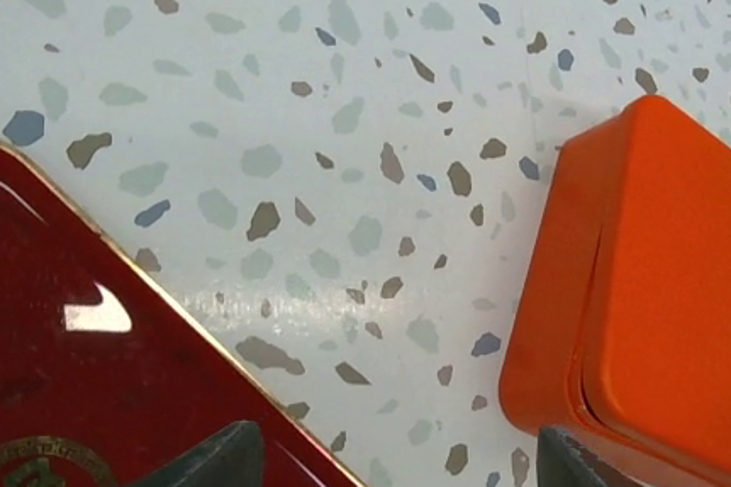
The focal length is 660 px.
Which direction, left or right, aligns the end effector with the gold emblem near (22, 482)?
left

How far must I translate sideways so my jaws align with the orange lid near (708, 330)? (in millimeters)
right: 146

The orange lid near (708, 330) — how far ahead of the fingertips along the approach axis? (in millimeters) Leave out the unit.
139

